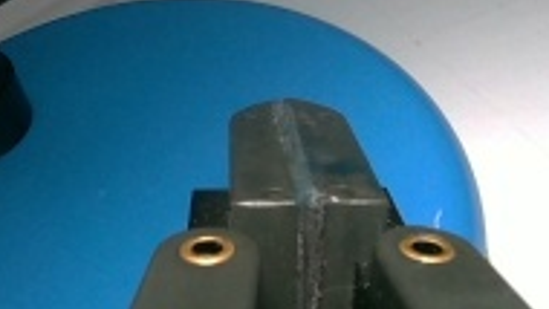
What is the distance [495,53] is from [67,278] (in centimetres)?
12.9

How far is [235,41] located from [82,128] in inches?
1.64

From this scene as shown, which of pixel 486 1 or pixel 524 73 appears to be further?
pixel 486 1

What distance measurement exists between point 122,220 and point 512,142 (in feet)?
0.32

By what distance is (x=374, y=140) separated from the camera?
0.13 metres

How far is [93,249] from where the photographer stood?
0.11 metres

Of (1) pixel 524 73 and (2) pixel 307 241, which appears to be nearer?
(2) pixel 307 241

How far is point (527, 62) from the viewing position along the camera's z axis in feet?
0.57

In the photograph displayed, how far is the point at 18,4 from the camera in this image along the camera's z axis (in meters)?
0.21

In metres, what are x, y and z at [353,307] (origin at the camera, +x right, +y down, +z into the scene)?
(0.010, 0.020, 0.083)

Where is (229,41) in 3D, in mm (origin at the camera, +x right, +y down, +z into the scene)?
(-11, -27, 151)

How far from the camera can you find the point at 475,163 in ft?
0.50

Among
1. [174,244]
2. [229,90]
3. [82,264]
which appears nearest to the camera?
[174,244]

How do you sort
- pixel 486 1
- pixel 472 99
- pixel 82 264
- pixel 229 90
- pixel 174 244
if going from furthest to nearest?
pixel 486 1 > pixel 472 99 > pixel 229 90 > pixel 82 264 > pixel 174 244

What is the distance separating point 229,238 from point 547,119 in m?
0.11

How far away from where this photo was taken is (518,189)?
0.482 ft

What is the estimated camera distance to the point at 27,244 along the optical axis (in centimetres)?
11.6

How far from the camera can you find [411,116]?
133mm

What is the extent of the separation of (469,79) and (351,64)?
0.04 meters

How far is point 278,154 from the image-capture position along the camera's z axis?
0.09m

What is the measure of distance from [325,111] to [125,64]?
6.1cm

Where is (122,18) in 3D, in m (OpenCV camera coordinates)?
(-0.039, -0.034, 0.161)

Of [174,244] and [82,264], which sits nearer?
[174,244]
